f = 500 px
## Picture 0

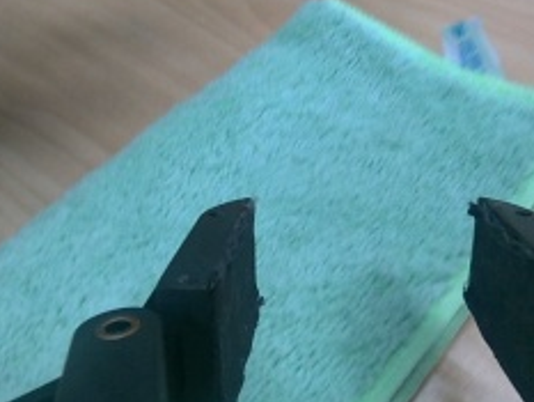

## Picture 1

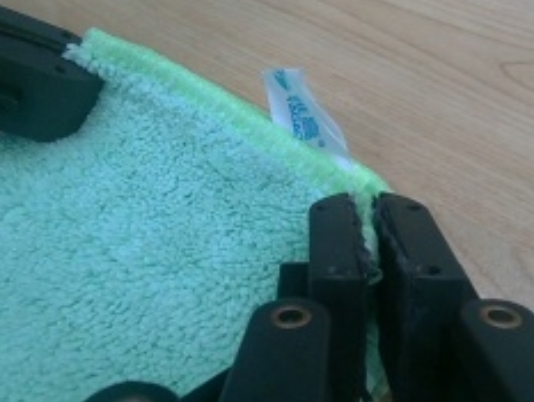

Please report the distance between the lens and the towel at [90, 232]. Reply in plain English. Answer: Roughly 0.110 m from the viewpoint.
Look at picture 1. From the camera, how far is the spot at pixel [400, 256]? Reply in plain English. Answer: 0.076 m, roughly.
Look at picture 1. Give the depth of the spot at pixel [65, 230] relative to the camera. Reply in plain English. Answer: About 0.112 m.
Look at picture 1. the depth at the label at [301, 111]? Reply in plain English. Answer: 0.120 m, roughly.
